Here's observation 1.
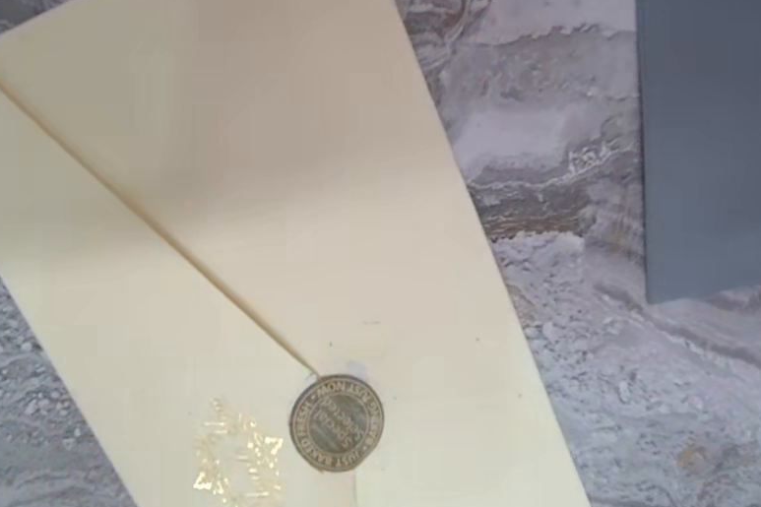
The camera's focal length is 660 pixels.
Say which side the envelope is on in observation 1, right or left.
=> left
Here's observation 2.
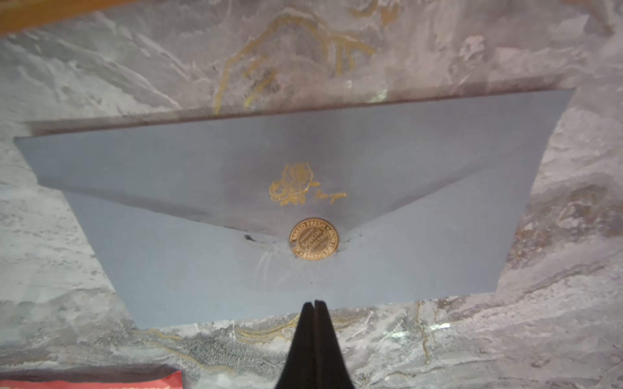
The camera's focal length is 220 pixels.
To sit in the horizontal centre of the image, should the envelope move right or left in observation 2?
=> right
